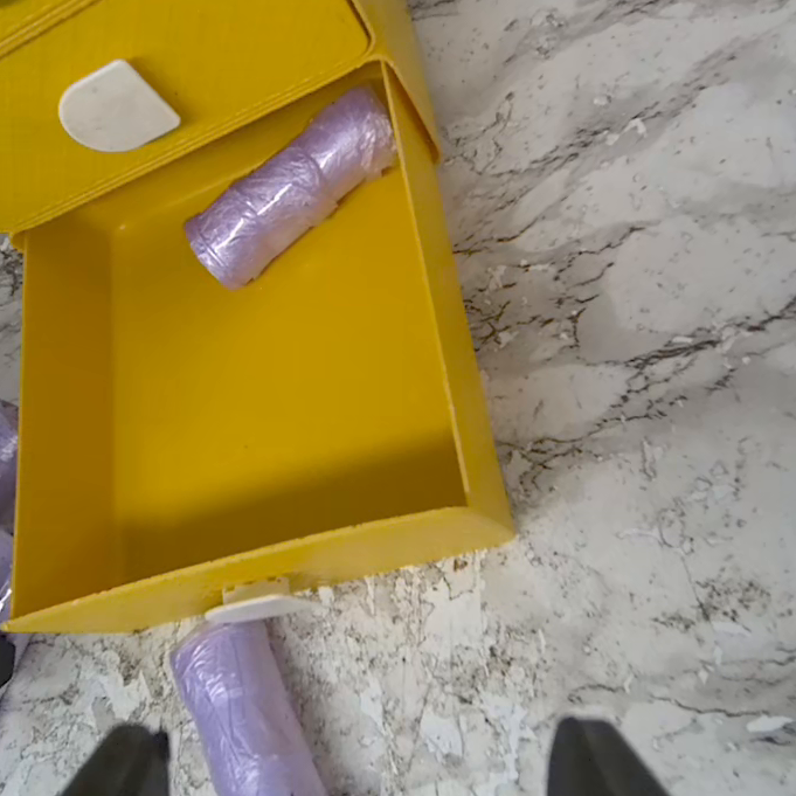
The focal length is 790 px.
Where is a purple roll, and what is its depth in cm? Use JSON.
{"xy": [296, 188], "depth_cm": 33.3}
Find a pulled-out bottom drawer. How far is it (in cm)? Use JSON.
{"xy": [256, 431], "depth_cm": 34.1}
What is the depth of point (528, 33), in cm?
35.8
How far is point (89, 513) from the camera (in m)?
0.342
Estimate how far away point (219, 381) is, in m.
0.357
